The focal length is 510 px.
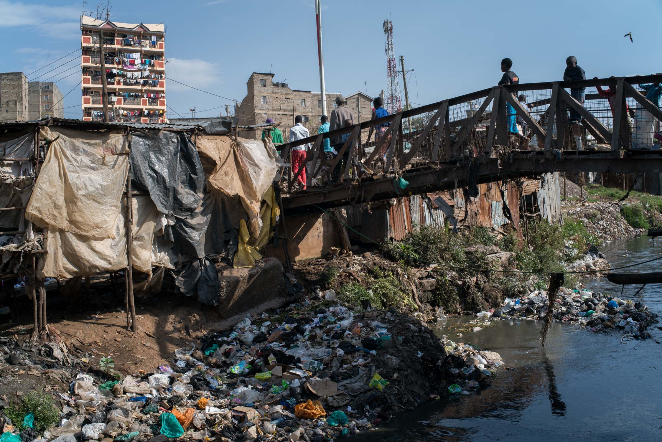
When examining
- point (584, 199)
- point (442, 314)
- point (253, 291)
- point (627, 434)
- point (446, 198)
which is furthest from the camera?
point (584, 199)

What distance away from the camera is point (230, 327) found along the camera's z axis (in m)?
8.60

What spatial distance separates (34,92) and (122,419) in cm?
5229

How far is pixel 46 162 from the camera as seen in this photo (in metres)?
6.77

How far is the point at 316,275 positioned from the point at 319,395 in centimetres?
407

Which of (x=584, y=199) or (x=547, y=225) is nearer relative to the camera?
(x=547, y=225)

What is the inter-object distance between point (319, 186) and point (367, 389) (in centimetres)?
419

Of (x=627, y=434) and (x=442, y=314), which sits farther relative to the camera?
(x=442, y=314)

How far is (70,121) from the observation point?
7020 millimetres

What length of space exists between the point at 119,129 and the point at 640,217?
77.0ft

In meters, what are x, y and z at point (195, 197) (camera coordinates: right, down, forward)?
(-2.23, -0.38, 8.35)

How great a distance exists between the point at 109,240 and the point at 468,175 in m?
5.26

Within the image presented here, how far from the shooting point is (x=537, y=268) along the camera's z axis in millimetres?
12781

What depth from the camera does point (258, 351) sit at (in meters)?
7.52

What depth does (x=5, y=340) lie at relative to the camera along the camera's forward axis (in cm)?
663

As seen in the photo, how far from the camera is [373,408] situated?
20.3 feet

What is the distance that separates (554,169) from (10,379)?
6958 millimetres

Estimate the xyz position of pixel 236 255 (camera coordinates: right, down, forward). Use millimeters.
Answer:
(-1676, 620, 9023)

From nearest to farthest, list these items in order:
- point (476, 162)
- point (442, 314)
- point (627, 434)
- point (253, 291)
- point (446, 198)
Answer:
point (627, 434) → point (476, 162) → point (253, 291) → point (442, 314) → point (446, 198)

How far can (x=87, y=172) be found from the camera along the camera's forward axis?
7.20m

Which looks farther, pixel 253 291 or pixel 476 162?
pixel 253 291

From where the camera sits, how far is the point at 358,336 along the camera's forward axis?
7.55 metres

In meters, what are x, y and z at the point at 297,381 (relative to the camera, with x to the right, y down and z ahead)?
(-0.43, 2.07, 6.55)
